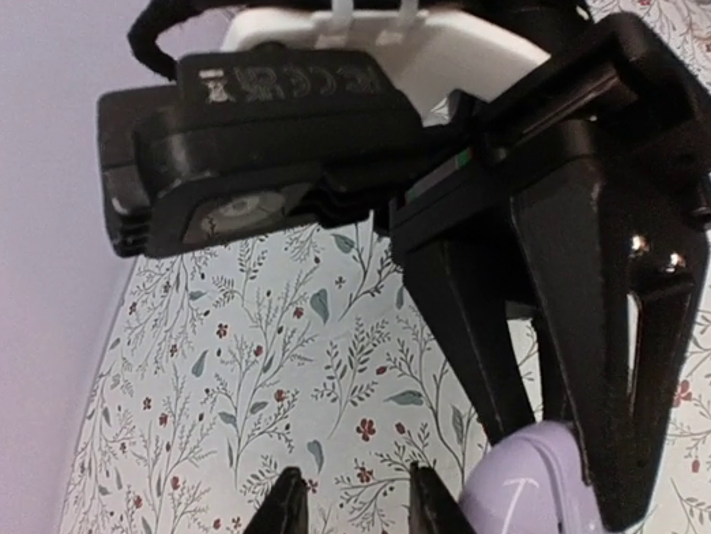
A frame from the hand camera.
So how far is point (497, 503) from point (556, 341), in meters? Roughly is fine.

0.04

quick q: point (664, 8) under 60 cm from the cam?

Yes.

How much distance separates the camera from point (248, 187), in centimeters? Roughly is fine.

7

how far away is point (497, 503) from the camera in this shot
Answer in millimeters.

83

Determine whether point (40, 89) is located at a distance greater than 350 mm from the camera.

Yes.

